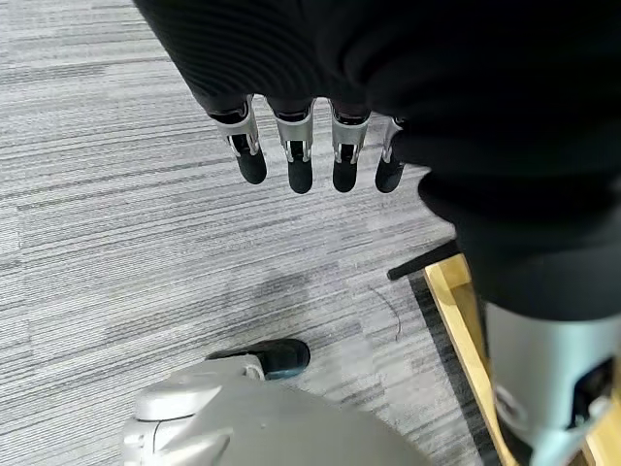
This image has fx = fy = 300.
[INFO] distance from camera to the surface at (165, 66): 64 cm.
[INFO] true distance the surface at (456, 382) to the surface at (112, 104): 86 cm.
[INFO] direct distance the surface at (96, 78)–the surface at (84, 159): 18 cm.
[INFO] nearest pick (the surface at (96, 78), the surface at (224, 72)): The surface at (224, 72).
